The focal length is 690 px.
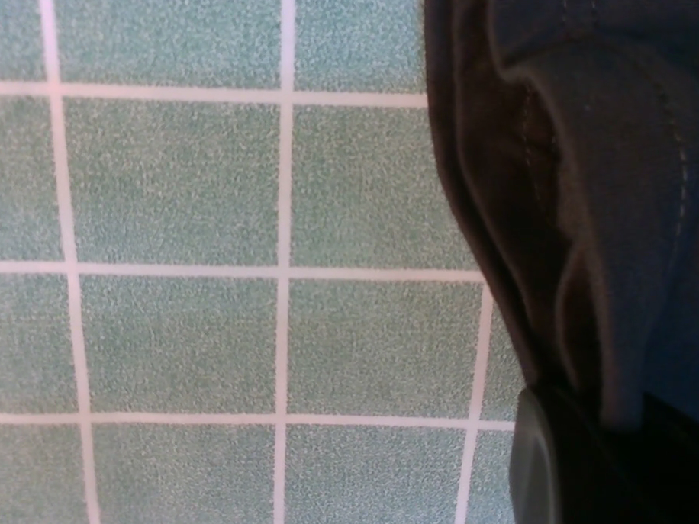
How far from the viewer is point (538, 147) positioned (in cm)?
14.0

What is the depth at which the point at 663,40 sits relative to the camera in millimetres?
137

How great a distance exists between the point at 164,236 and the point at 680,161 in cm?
10.4

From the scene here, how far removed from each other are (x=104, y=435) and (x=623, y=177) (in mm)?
131

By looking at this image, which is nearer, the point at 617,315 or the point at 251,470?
the point at 617,315

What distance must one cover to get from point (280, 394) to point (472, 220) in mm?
63

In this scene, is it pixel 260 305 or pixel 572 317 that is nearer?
pixel 572 317

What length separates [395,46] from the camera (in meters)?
0.141

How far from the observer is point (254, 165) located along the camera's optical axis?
147 mm

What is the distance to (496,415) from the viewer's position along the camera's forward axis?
0.566 feet

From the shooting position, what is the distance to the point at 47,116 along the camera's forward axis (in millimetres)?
141

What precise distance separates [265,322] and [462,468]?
2.54 inches

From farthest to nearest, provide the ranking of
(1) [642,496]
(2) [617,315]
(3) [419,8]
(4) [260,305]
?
1. (4) [260,305]
2. (3) [419,8]
3. (2) [617,315]
4. (1) [642,496]

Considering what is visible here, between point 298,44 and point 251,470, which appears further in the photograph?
point 251,470

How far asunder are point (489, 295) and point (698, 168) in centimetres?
5.1

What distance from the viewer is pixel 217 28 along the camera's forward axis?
0.137 metres

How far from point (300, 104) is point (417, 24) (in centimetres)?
2.8

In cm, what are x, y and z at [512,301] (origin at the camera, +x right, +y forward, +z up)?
(3.2, 13.7, -0.8)

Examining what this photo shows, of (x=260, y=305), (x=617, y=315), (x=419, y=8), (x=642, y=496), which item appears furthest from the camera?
(x=260, y=305)

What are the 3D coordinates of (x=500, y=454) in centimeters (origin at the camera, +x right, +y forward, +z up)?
(3.8, 17.7, -4.9)

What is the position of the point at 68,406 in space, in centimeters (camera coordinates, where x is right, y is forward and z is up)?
(-6.8, 16.5, -3.5)

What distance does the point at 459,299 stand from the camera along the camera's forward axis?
0.161 m

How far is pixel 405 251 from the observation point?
156mm
